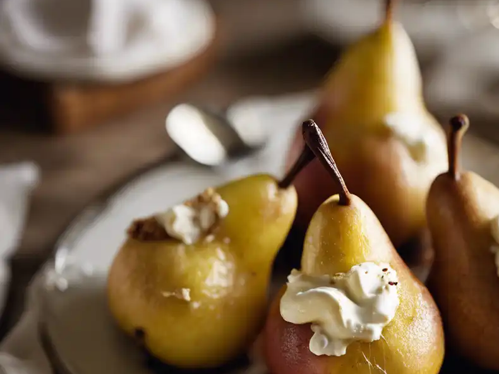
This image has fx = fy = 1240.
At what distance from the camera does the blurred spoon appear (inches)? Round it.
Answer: 24 inches, roughly.
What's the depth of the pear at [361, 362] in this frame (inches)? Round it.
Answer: 18 inches, roughly.
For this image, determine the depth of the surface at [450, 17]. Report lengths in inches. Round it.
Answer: The depth is 32 inches.
